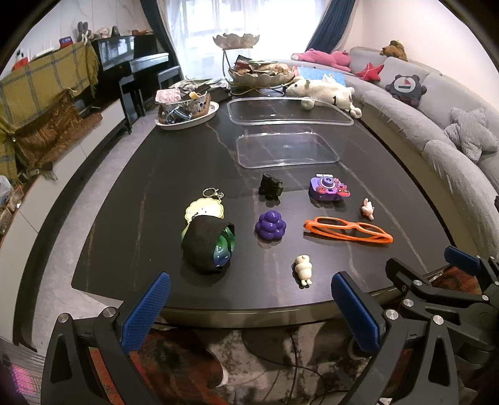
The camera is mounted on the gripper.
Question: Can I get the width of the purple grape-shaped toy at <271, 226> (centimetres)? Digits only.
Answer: 3.8

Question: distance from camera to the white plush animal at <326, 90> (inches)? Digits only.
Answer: 22.0

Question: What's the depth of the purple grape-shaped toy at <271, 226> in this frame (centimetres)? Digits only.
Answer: 23.8

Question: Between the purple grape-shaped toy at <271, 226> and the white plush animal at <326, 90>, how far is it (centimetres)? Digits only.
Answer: 63.3

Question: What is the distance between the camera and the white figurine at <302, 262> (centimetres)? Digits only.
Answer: 21.1

